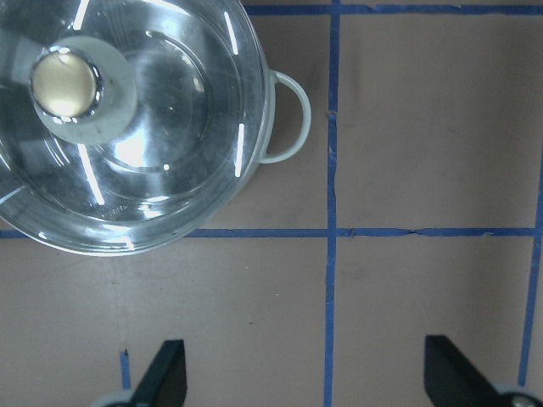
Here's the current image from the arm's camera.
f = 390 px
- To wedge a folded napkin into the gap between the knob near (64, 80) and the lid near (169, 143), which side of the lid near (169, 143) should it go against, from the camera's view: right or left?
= left
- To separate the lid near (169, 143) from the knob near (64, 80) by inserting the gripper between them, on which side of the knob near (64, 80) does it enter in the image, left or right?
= right
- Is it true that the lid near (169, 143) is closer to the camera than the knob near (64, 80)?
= no
